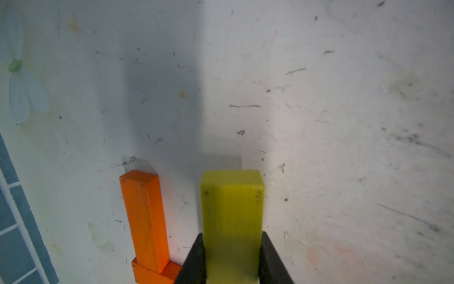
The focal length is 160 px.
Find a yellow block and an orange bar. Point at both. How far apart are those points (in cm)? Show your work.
Yellow block: at (232, 227), depth ≈ 7.6 cm
Orange bar: at (139, 184), depth ≈ 12.4 cm
Gap in the image plane ≈ 7.2 cm
Depth gap = 12.4 - 7.6 = 4.8 cm
Total distance = sqrt(gap in the image plane^2 + depth gap^2) = sqrt(7.2^2 + 4.8^2) = 8.7 cm
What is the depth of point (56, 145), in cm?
17.4
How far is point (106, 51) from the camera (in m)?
0.117
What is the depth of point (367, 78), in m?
0.073
